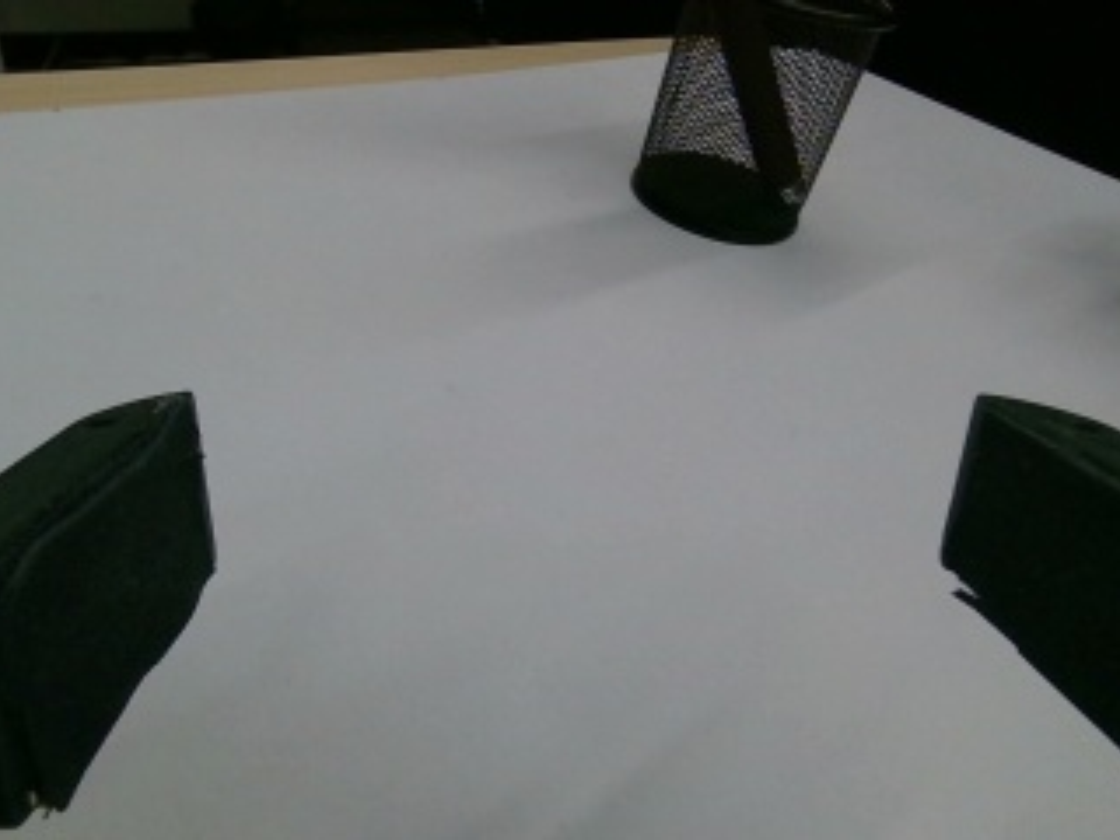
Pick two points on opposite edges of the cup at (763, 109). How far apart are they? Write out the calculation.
Real span ≈ 7.7 cm
Endpoints: (663, 80), (838, 131)
Span in the image = sqrt((838 - 663)^2 + (131 - 80)^2) = 182 px
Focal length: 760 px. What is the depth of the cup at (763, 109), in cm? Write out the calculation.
Depth = focal length * real span / span in the image = 760 * 7.7 / 182 = 32.2 cm
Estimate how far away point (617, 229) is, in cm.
33.3
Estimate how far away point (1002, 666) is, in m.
0.191
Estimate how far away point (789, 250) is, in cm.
35.1
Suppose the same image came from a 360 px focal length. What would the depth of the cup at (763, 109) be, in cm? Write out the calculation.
Depth = focal length * real span / span in the image = 360 * 7.7 / 182 = 15.2 cm
